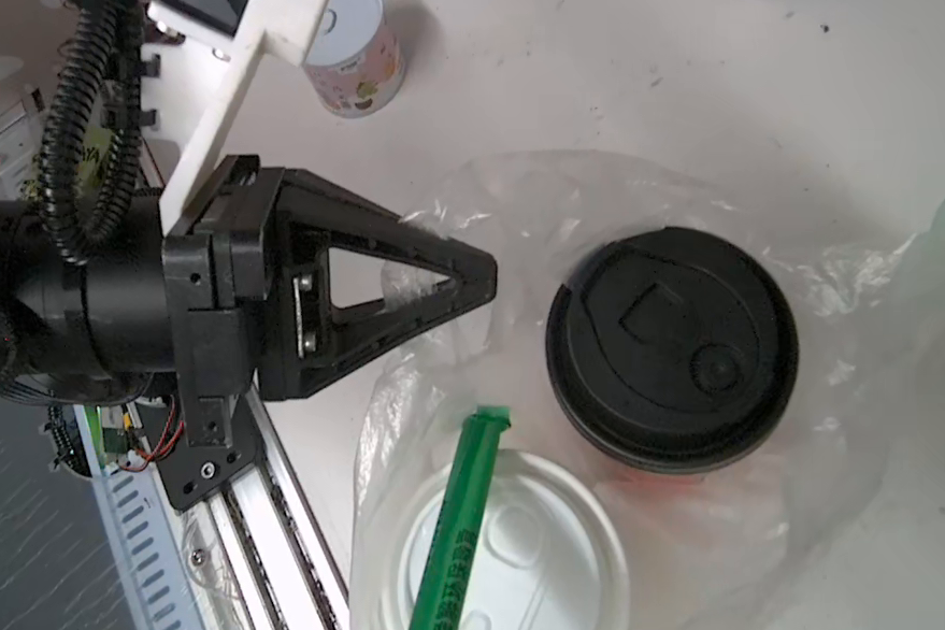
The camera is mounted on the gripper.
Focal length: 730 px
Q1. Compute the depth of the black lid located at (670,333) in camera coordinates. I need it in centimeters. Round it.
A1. 26 cm.

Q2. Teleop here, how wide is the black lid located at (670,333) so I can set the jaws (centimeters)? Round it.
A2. 9 cm.

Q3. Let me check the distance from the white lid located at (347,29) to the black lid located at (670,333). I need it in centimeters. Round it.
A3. 34 cm.

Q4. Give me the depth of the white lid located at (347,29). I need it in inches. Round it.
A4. 20 in.

